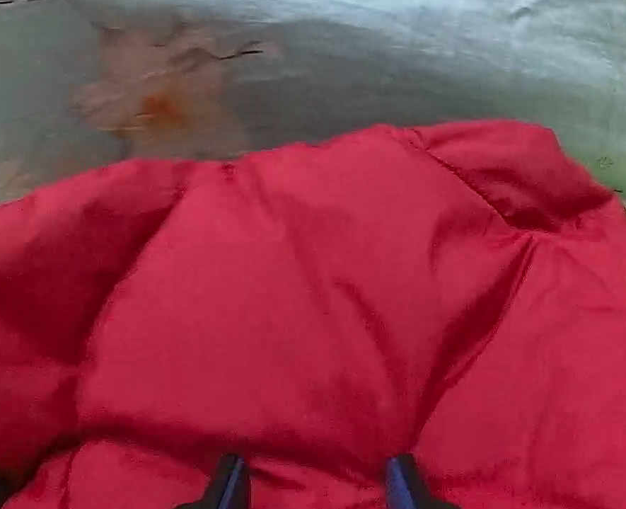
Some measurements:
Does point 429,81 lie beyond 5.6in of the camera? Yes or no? Yes.
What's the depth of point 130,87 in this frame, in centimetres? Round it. 22
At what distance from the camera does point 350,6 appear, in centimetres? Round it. 18
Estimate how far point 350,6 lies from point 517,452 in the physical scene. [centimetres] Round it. 18
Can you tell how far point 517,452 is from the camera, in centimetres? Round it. 10
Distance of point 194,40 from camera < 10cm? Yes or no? No.
